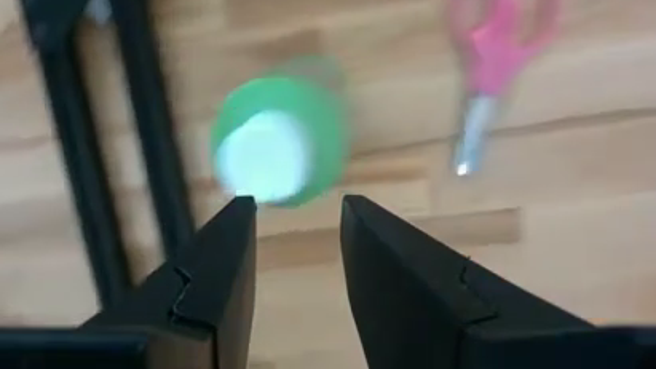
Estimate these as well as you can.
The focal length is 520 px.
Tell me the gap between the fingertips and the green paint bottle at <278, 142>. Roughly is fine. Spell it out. five centimetres
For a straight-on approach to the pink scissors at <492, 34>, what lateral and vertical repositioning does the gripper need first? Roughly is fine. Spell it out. right: twelve centimetres / up: zero centimetres
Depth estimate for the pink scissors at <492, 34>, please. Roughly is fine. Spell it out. twenty-nine centimetres
